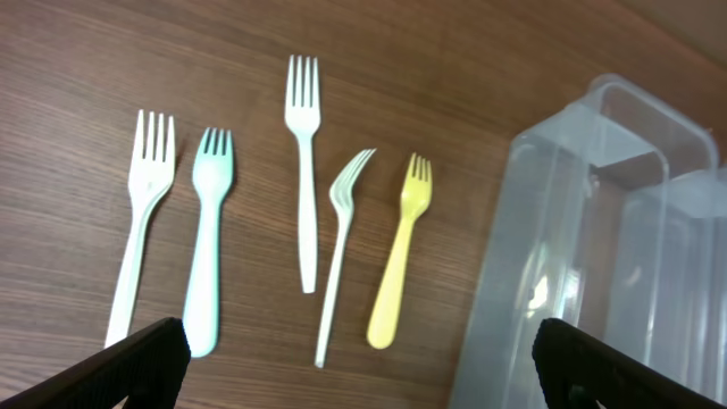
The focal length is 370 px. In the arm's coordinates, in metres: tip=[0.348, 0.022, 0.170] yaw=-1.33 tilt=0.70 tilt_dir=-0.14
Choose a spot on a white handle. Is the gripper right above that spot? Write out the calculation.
White handle: pixel (200, 318)
Going straight down, the gripper lands at: (285, 294)
Offset right in the image ≈ -0.055 m
Offset up in the image ≈ -0.016 m
Image right, in the arm's axes = (cos(yaw), sin(yaw)) = (cos(-1.33), sin(-1.33)) = (0.238, -0.971)
Image up, in the arm's axes = (-sin(yaw), cos(yaw)) = (0.971, 0.238)
Move = offset right · image right + offset up · image up = -0.055 · (0.238, -0.971) + (-0.016) · (0.971, 0.238) = (-0.029, 0.050) m
New position = tip + move = (0.348, 0.022) + (-0.029, 0.050) = (0.319, 0.072) m
Distance to move = √((-0.029)² + 0.050²) = 0.058 m
Lined up (within 0.02 m)? 0.058 ≥ 0.02, so no
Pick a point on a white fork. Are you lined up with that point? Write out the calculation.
White fork: pixel (301, 91)
Going straight down, the gripper lands at: (285, 294)
Offset right in the image ≈ 0.005 m
Offset up in the image ≈ 0.157 m
Image right, in the arm's axes = (cos(yaw), sin(yaw)) = (cos(-1.33), sin(-1.33)) = (0.238, -0.971)
Image up, in the arm's axes = (-sin(yaw), cos(yaw)) = (0.971, 0.238)
Move = offset right · image right + offset up · image up = 0.005 · (0.238, -0.971) + 0.157 · (0.971, 0.238) = (0.154, 0.033) m
New position = tip + move = (0.348, 0.022) + (0.154, 0.033) = (0.502, 0.055) m
Distance to move = √(0.154² + 0.033²) = 0.157 m
Lined up (within 0.02 m)? 0.157 ≥ 0.02, so no
